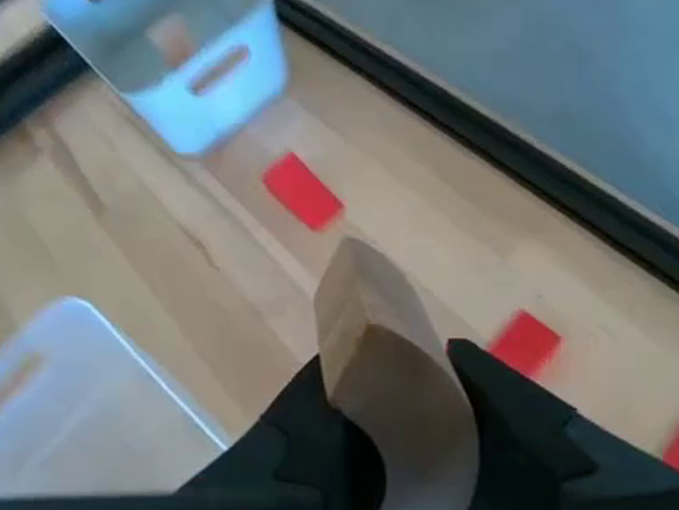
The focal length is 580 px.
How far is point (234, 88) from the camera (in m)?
0.458
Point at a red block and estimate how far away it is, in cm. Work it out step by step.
Location: (299, 190)
Endpoints: (273, 164), (330, 221)
Size in pixels = sqrt((330 - 273)^2 + (221 - 164)^2) = 81 px
Actual size ≈ 6.1 cm
Distance from the camera = focal length * actual size / size in pixels = 580 * 6.1 / 81 = 43.7 cm
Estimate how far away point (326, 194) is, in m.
0.428
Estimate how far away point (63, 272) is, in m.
0.459
